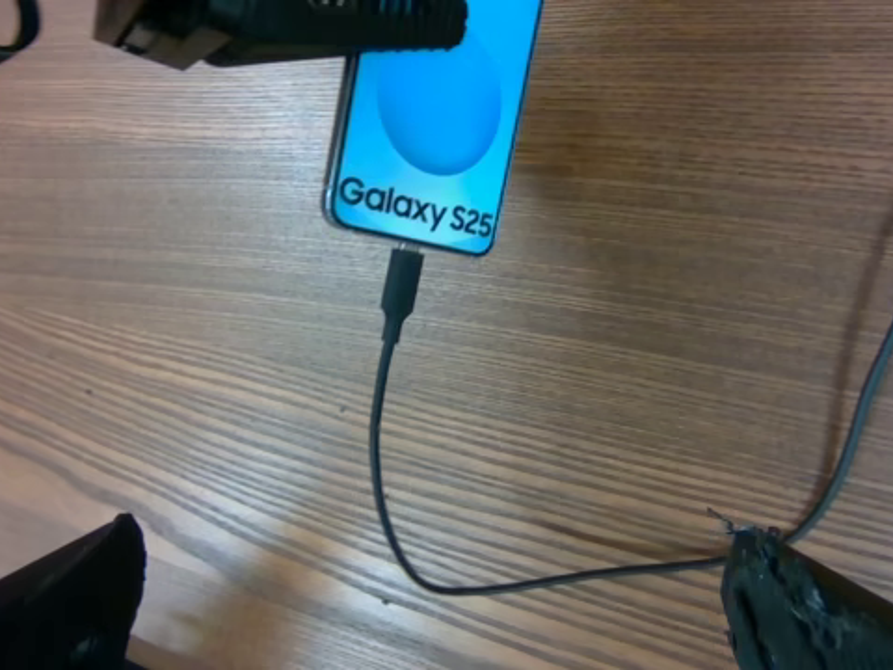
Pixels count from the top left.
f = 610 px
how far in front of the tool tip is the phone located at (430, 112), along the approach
14.6 cm.

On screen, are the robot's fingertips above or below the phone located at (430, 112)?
Below.

